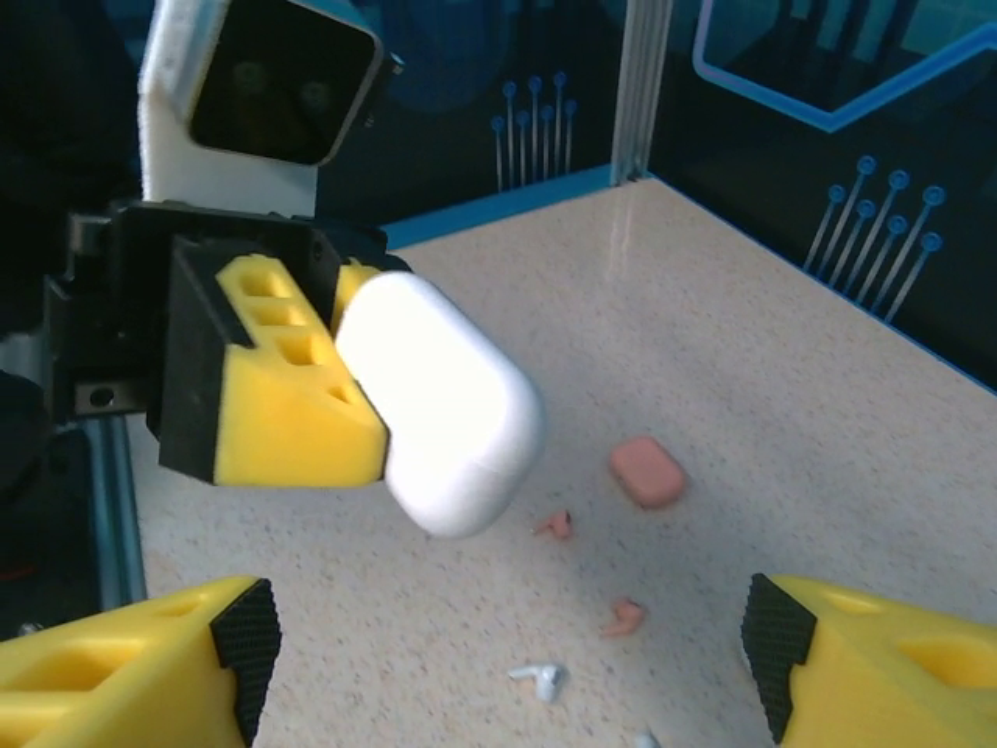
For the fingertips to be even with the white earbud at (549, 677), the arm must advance 0.18 metres.
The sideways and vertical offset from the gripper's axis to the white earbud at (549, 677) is 0.03 metres right and 0.25 metres down.
